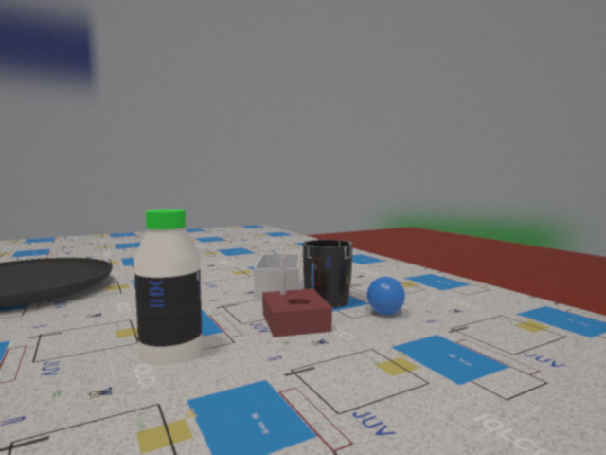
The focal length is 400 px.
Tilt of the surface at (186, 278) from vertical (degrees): 0
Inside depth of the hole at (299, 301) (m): 0.006
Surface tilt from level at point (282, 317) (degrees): 89
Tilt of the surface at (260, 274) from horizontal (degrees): 90
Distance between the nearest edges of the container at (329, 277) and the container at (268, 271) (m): 0.005
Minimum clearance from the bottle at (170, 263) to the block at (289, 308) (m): 0.062
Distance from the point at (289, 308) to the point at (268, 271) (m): 0.100
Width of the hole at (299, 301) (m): 0.022
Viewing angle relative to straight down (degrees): 83
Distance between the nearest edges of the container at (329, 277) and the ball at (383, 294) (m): 0.025
